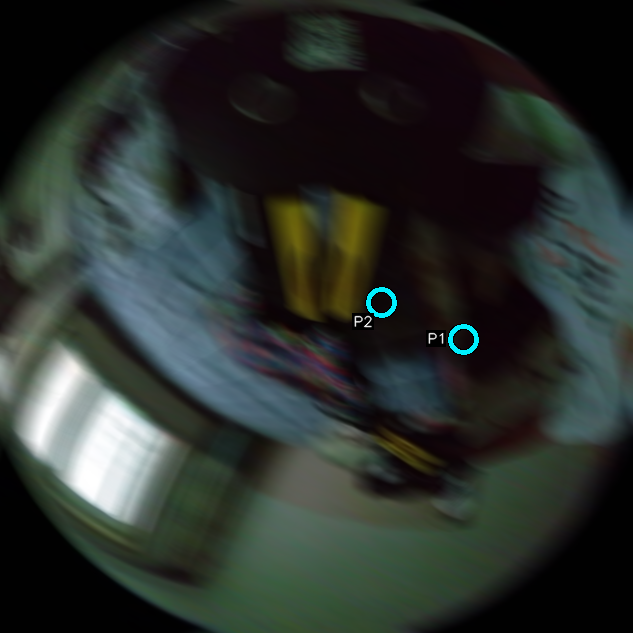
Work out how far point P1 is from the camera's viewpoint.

50.3cm

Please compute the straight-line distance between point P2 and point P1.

35.4cm

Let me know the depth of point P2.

44.3cm

